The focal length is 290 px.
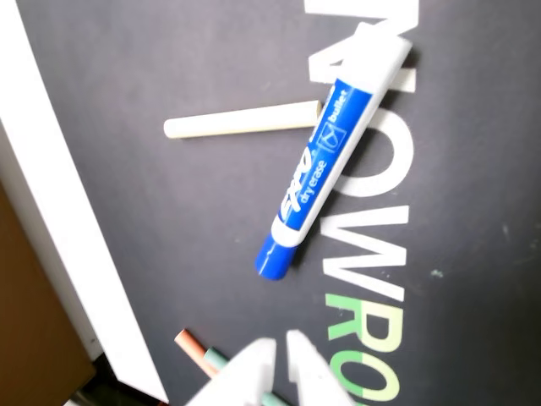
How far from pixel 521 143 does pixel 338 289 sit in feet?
0.329

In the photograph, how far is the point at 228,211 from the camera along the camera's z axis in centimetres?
16.8

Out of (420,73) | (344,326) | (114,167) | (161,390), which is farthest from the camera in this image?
(161,390)

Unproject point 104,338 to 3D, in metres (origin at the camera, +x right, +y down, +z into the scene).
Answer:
(-0.178, 0.142, 0.317)

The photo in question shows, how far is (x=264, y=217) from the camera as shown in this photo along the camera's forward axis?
15.8cm

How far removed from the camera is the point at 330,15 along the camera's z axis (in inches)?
4.25

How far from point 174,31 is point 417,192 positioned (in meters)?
0.130

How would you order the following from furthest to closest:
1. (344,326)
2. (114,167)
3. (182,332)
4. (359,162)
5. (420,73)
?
(182,332) > (114,167) > (344,326) > (359,162) > (420,73)

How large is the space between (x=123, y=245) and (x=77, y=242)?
0.201 ft

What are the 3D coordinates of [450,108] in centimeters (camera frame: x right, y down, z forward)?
(6.4, -3.5, 10.4)

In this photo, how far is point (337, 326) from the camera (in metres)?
0.168

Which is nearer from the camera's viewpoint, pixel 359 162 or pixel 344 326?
pixel 359 162

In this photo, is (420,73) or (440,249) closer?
(420,73)

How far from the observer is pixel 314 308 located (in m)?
0.170

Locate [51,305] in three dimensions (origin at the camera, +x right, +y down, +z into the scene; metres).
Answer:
(-0.265, 0.121, 0.358)

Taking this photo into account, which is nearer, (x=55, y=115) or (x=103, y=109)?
(x=103, y=109)

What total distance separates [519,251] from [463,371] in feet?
0.237

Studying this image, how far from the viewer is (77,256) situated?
0.875 feet

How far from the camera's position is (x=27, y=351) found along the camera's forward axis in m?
0.335

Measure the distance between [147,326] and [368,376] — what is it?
0.624ft

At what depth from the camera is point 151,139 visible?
16.9 cm

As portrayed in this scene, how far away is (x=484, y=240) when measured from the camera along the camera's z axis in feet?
0.382

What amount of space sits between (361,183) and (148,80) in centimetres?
12.0
